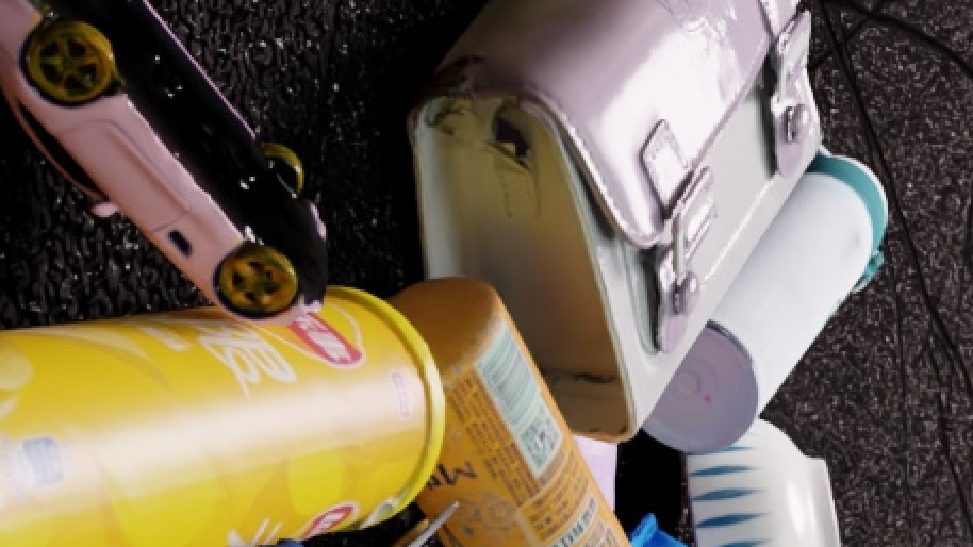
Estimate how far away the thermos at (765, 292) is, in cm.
93.2
